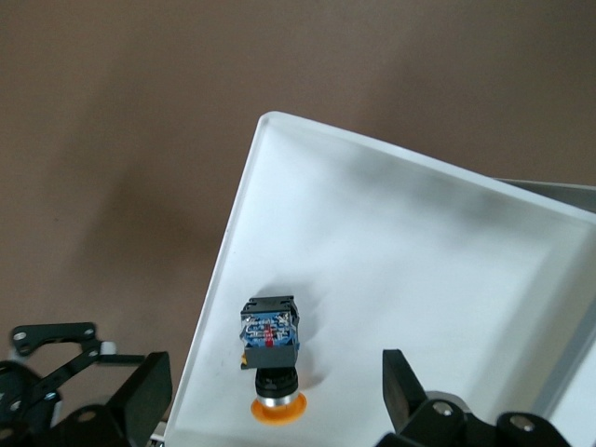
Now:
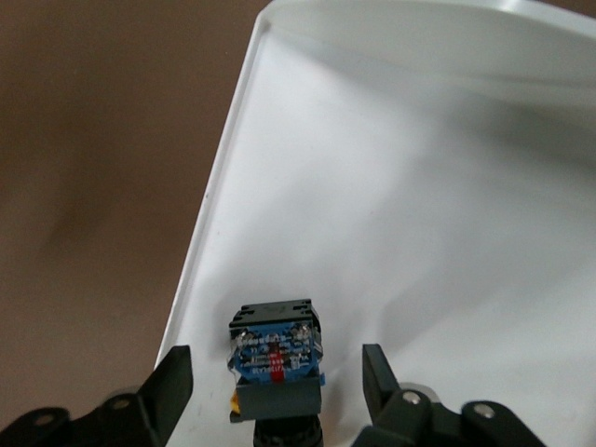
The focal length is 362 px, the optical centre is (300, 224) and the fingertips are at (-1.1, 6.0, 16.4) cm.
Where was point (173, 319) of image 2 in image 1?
[206, 305]
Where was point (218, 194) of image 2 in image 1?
[234, 228]
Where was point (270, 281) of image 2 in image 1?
[268, 282]
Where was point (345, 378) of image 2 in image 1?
[314, 346]
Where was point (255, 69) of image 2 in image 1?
[259, 149]
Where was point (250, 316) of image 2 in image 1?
[254, 306]
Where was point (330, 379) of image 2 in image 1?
[305, 346]
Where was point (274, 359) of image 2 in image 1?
[267, 334]
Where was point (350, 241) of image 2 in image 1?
[320, 260]
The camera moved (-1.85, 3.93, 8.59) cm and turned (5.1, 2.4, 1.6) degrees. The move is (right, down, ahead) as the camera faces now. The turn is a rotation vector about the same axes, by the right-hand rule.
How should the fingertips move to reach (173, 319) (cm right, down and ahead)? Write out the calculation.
In image 1: (206, 305)
Lens distortion: small, but the shift is too small to rely on once the turn is undone
Depth by eye ≈ 17.0 cm
Right of the camera = (x - centre x) · depth / focal length = (173 - 300) · 17.0 / 362 = -6.0 cm
Down from the camera = (y - centre y) · depth / focal length = (319 - 224) · 17.0 / 362 = 4.5 cm
From the fingertips = (right, down, depth) - fingertips = (-6.0, 4.5, 17.0) - (-1.1, 6.0, 16.4) = (-4.9, -1.5, 0.6) cm
If I closed now, would that point be between the fingertips? maybe
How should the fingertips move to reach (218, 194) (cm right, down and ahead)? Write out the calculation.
In image 1: (234, 228)
Lens distortion: small
Corrected for the turn = (234, 228) rotated by (-5.1, -2.4, -1.6) degrees = (218, 263)
Disparity in y = 263 - 194 = 69 px
Pixels from centre = 263 - 224 = 39 px
Depth = (focal length · move down - pixels from centre · move ahead) / disparity = (362 · 3.93 - 39 · 8.59) / 69 = (1422.66 - 335.01) / 69 = 1087.65 / 69 = 15.8 cm
Right of the camera = (x - centre x) · depth / focal length = (218 - 300) · 15.8 / 362 = -3.6 cm
Down from the camera = (y - centre y) · depth / focal length = (194 - 224) · 15.8 / 362 = -1.3 cm
From the fingertips = (right, down, depth) - fingertips = (-3.6, -1.3, 15.8) - (-1.1, 6.0, 16.4) = (-2.5, -7.3, -0.6) cm
If I closed now, would that point be between the fingertips? no
